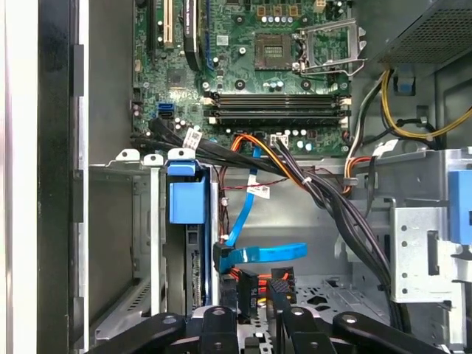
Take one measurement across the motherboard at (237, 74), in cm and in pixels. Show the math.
True size ≈ 24.4 cm
Endpoints: (134, 72), (349, 78)
Size in the image = √((349 - 134)² + (78 - 72)²) = 215 px
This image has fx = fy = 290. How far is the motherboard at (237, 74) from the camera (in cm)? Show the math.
Depth = focal length × true size / size in the image = 290 × 24.4 / 215 = 32.9 cm
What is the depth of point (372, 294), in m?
0.291
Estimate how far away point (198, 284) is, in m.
0.191
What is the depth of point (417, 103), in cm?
34.5
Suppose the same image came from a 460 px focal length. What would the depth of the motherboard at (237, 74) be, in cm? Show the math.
Depth = focal length × true size / size in the image = 460 × 24.4 / 215 = 52.2 cm
